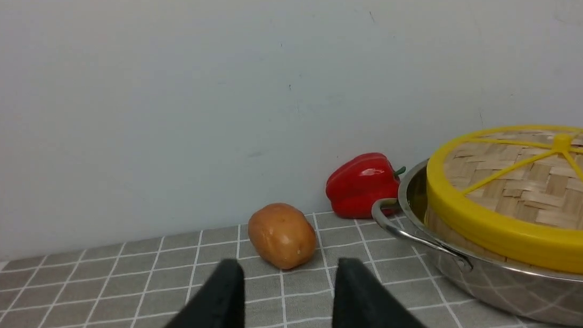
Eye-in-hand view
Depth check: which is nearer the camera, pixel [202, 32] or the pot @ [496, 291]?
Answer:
In the depth comparison of pixel [202, 32] and the pot @ [496, 291], the closer one is the pot @ [496, 291].
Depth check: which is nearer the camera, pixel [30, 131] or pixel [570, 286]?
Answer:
In the depth comparison of pixel [30, 131] and pixel [570, 286], the closer one is pixel [570, 286].
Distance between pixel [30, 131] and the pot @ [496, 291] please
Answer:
The direct distance between pixel [30, 131] and the pot @ [496, 291] works out to 50.9 centimetres.
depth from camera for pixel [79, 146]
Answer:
The camera sees pixel [79, 146] at a depth of 56.2 centimetres.
